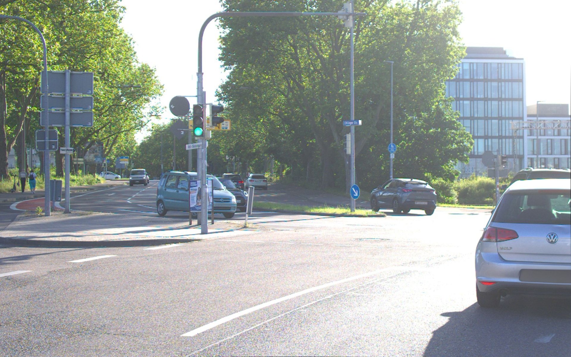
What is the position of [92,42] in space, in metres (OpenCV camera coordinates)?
(-14.90, -10.25, 79.48)

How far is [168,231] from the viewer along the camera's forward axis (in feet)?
81.2

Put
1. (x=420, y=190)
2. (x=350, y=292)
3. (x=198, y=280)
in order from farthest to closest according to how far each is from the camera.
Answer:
(x=420, y=190)
(x=198, y=280)
(x=350, y=292)

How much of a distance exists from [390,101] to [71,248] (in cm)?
4736

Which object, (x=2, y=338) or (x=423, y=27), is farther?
(x=423, y=27)

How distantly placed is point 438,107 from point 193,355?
62.2 m

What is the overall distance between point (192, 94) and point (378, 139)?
4133cm

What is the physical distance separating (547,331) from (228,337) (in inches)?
121

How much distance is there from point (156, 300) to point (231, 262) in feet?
16.3

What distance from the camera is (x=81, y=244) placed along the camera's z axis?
68.5 feet

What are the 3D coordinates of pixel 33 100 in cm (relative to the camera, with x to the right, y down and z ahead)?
(-1937, -572, 7879)

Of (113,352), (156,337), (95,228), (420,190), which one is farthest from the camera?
(420,190)

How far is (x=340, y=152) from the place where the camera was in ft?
251

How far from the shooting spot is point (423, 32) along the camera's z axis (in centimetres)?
6544

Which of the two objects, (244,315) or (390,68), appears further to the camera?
(390,68)

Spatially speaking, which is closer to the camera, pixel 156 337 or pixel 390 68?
pixel 156 337

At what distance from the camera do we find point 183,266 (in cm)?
1604

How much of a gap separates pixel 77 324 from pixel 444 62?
61.7 m

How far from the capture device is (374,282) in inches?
541

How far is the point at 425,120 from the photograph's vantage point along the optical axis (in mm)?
70782

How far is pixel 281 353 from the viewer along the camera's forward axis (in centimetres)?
836

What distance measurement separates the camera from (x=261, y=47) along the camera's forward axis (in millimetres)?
76317

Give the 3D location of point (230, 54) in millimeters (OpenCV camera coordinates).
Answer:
(-4147, -9293, 78984)
